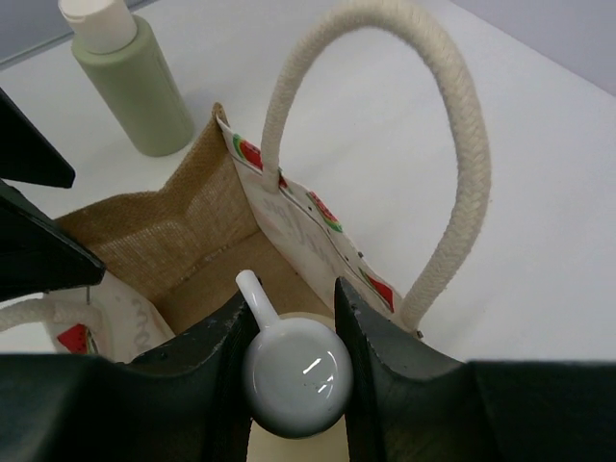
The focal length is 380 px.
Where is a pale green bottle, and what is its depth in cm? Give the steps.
Location: (136, 81)
Endpoints: (94, 86), (163, 55)
Span in the image = sqrt((163 - 94)^2 + (86 - 55)^2) = 76 px
Physical span ≈ 6.6 cm
Distance from the camera = focal length * physical span / span in the image = 380 * 6.6 / 76 = 33.0 cm
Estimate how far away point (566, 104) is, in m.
0.428
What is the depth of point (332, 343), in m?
0.101
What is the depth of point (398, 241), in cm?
35.4
